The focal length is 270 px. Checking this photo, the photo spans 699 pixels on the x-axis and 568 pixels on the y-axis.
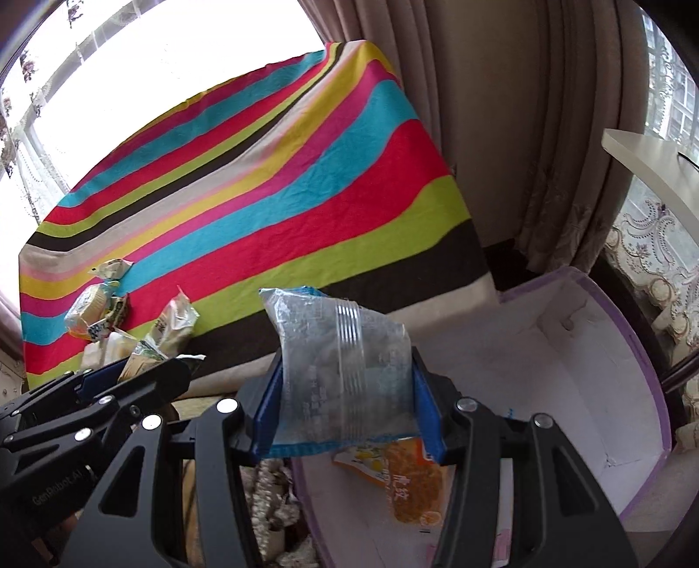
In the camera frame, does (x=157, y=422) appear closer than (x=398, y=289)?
Yes

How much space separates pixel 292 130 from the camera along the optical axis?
12.90 inches

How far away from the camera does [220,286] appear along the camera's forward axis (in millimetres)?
246

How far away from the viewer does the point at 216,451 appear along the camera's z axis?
0.180 feet

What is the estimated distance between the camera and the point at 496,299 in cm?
18.5

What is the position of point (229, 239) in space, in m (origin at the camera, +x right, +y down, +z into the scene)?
(-0.138, -0.056, 0.288)

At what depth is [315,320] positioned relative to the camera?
0.109 meters

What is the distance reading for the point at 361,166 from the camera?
263 millimetres

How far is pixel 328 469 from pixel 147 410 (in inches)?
7.54

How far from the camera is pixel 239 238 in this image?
28.5 cm

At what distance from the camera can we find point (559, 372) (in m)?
0.245

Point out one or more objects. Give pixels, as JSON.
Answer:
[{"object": "clear snack bag", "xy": [343, 372]}, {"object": "white box", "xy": [590, 350]}]

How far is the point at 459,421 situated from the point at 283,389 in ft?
0.210

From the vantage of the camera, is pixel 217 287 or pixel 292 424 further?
pixel 217 287

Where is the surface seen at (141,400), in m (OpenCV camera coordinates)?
(-0.086, 0.047, 0.080)

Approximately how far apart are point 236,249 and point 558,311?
0.377 m

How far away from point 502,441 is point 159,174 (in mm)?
676

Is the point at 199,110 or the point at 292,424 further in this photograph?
the point at 199,110
